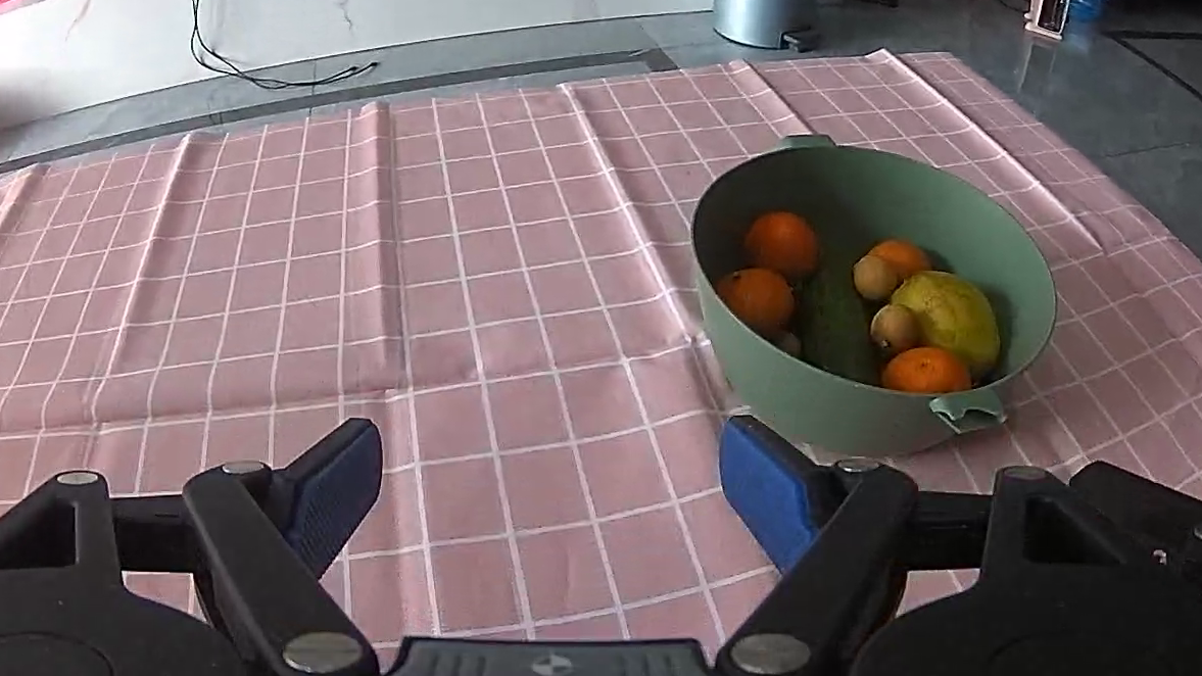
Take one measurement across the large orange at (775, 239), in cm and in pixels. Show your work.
Actual size: about 4.3 cm
Edges: (748, 229), (819, 257)
Size in pixels = sqrt((819 - 748)^2 + (257 - 229)^2) = 76 px
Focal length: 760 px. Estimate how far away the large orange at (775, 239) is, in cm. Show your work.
Depth = focal length * actual size / size in pixels = 760 * 4.3 / 76 = 43.0 cm
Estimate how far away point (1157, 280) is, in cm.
43.2
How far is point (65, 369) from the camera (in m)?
0.408
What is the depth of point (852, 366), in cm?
33.6
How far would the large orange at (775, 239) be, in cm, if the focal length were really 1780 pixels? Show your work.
Depth = focal length * actual size / size in pixels = 1780 * 4.3 / 76 = 100.7 cm
